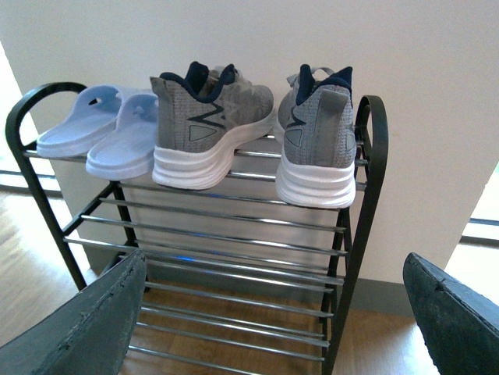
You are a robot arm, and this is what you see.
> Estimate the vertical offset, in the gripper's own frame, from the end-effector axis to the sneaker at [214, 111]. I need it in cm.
down: 2.4 centimeters
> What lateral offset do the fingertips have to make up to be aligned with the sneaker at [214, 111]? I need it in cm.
left: 4.8 centimeters
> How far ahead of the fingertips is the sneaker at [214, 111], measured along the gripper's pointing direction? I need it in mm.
258 millimeters
